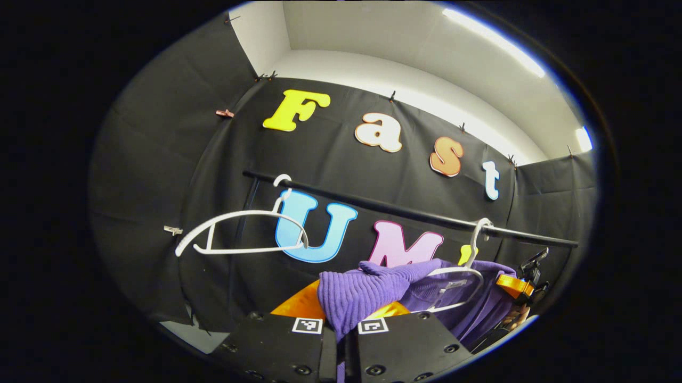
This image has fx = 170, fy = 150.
**Question:** what is distance of the spot at 310,206 to the camera
Measure in centimetres.
**Answer:** 69.2 centimeters

**Question:** Find the distance between the spot at 345,246 and the camera. Measure in centimetres.
**Answer:** 66.3 centimeters

**Question:** In terms of depth, which comes first from the camera: the spot at 436,93 or the spot at 306,159?
**Answer:** the spot at 306,159

**Question:** Work out how far the spot at 310,236 is from the camera's viewpoint. Measure in centimetres.
**Answer:** 66.8 centimeters

**Question:** From where this photo was taken, how far away is the spot at 380,257 (centimetres)?
**Answer:** 65.3 centimeters

**Question:** What is the Euclidean distance between the spot at 436,93 and the spot at 310,236 (centimetres)?
**Answer:** 172.3 centimeters

**Question:** At what distance from the camera does the spot at 203,243 appear (centimetres)?
**Answer:** 63.7 centimeters

